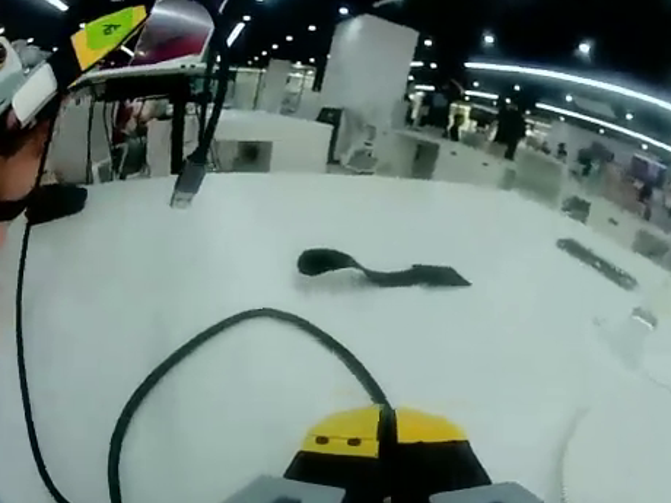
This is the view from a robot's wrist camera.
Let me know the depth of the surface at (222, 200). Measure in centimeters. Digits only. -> 35
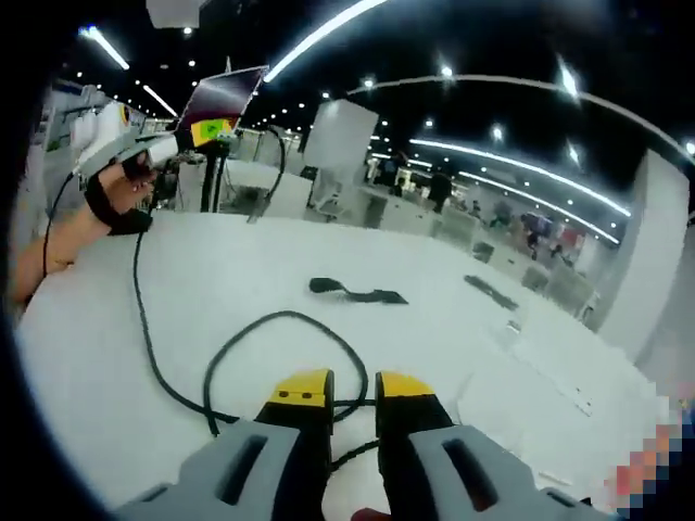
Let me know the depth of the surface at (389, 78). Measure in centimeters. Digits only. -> 281
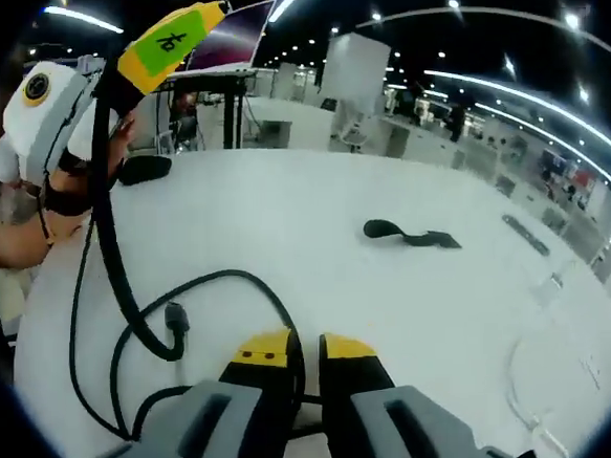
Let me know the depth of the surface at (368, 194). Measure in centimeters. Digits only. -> 32
